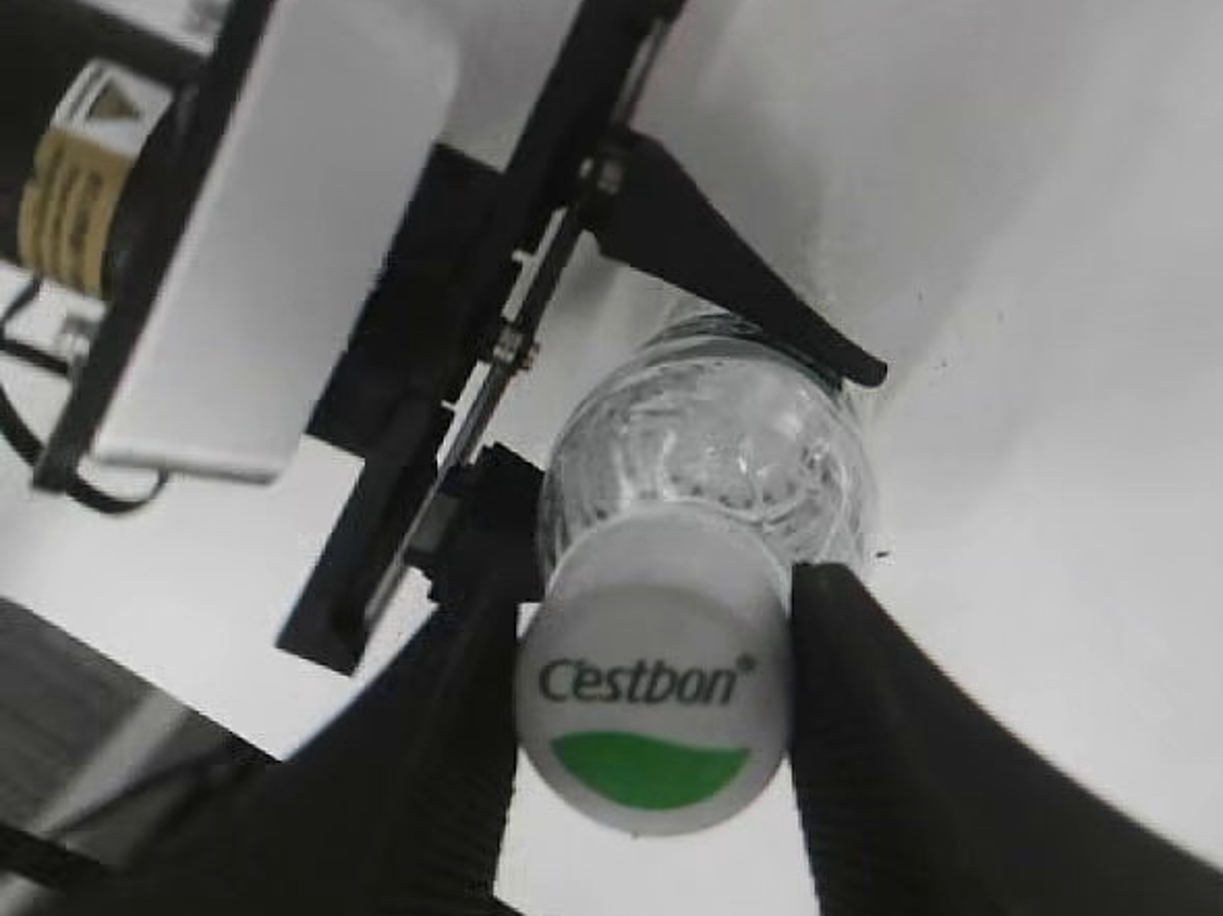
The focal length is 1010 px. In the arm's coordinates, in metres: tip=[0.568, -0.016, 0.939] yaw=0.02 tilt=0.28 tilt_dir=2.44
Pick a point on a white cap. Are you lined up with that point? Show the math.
White cap: pixel (653, 697)
Spot straight below the gripper: (659, 641)
Gap right in the image ~ 0.004 m
Gap up in the image ~ 0.004 m
Image right, in the arm's axes = (cos(yaw), sin(yaw)) = (cos(0.02), sin(0.02)) = (1.000, 0.020)
Image up, in the arm's axes = (-sin(yaw), cos(yaw)) = (-0.020, 1.000)
Move = gap right * image right + gap up * image up = 0.004 * (1.000, 0.020) + 0.004 * (-0.020, 1.000) = (0.004, 0.004) m
Goal = tip + move = (0.568, -0.016) + (0.004, 0.004) = (0.572, -0.012) m
Distance to move = sqrt(0.004**2 + 0.004**2) = 0.006 m
Lined up (within 0.02 m)? 0.006 < 0.02, so yes
